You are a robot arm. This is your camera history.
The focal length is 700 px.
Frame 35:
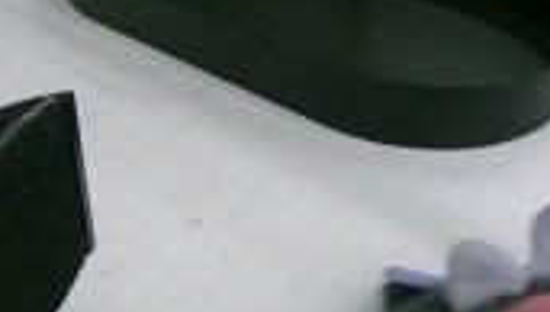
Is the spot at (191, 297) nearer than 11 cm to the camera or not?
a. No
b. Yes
a
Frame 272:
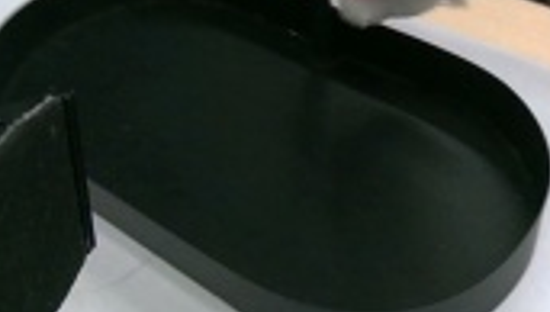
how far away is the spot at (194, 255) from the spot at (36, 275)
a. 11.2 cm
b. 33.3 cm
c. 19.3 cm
c
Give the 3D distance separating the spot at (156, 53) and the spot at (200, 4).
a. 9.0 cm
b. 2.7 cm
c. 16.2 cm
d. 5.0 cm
d
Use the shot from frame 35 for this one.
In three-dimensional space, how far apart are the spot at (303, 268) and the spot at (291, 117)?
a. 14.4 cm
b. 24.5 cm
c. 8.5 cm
c
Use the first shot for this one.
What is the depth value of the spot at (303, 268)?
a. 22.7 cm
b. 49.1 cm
a
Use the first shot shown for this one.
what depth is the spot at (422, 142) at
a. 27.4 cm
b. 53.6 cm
a
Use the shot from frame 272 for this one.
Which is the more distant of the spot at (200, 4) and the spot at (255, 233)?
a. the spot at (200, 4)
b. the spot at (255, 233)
a
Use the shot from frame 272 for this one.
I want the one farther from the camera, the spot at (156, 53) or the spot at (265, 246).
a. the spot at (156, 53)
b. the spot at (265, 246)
a
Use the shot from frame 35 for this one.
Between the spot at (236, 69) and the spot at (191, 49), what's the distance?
2.7 cm
